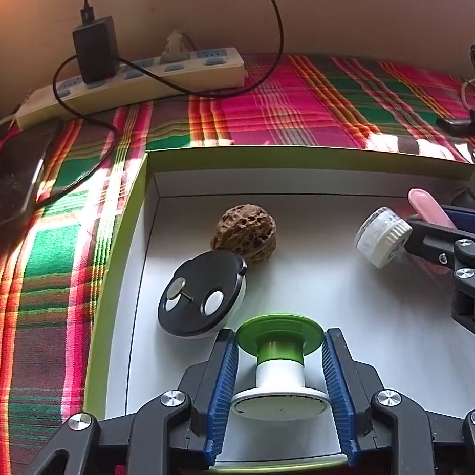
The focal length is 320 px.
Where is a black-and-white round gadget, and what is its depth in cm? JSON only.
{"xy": [202, 299], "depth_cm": 11.7}
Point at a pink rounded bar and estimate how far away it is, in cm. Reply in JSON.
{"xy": [430, 209], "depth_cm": 15.5}
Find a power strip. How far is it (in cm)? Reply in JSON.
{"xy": [146, 78], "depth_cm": 25.1}
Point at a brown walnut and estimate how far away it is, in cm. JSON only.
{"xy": [245, 232], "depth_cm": 13.4}
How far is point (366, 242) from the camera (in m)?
0.149
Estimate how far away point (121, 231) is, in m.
0.124
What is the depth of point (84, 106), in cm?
24.5
